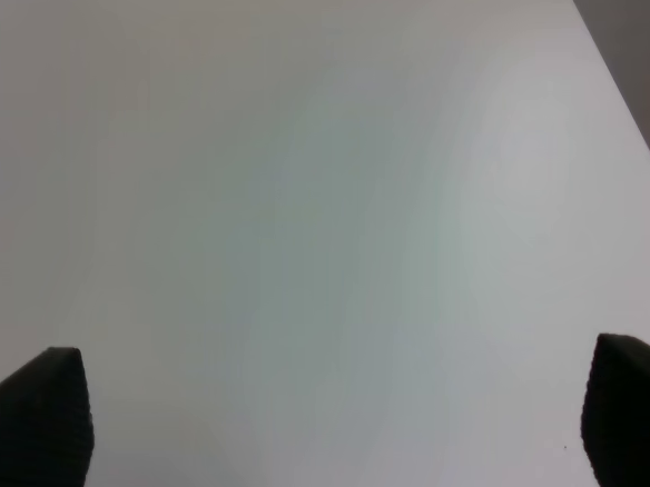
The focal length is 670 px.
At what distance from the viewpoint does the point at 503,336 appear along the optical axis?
0.397 metres

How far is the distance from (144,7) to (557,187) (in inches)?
14.24

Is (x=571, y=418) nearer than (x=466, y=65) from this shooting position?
Yes

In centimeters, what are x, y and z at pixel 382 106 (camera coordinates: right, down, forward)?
(4.3, -10.3, 50.1)

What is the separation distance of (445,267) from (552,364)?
8.4cm

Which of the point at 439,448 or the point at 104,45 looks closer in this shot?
the point at 439,448

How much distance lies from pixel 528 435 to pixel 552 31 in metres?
0.345

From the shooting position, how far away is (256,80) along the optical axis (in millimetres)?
513

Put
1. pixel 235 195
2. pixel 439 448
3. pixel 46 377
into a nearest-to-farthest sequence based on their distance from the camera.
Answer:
pixel 46 377 < pixel 439 448 < pixel 235 195

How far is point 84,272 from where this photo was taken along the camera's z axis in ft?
1.348

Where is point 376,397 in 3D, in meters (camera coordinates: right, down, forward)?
(0.029, 0.085, 0.373)

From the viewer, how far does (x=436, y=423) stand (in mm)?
366

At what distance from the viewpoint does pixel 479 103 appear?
0.506 meters

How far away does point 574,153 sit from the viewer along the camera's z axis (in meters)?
0.479

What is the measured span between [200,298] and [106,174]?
0.121 m

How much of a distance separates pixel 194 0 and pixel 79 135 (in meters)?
0.170

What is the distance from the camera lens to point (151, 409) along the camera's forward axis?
0.364 m

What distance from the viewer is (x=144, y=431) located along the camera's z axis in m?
0.358

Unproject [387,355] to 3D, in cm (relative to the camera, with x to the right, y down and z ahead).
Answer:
(3.6, 6.4, 38.7)

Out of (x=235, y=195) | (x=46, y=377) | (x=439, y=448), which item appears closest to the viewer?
(x=46, y=377)

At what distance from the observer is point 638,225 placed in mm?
444

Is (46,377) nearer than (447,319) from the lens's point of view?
Yes

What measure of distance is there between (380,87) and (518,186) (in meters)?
0.131
